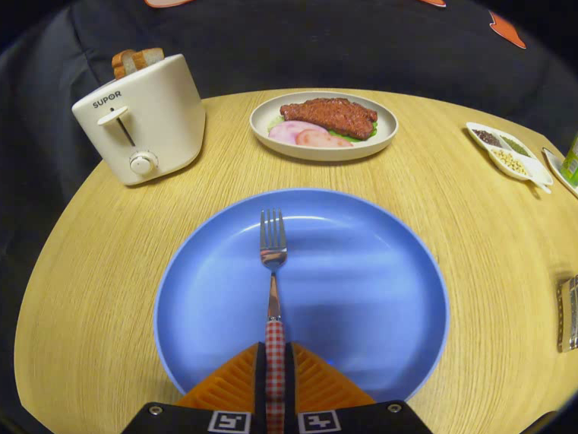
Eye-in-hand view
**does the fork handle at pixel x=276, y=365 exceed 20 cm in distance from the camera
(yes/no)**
no

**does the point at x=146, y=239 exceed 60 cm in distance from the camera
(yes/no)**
no

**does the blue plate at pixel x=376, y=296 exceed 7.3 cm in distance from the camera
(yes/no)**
yes

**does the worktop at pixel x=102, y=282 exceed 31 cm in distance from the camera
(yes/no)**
no

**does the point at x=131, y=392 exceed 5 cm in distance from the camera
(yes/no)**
yes

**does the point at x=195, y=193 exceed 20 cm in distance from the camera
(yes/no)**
yes

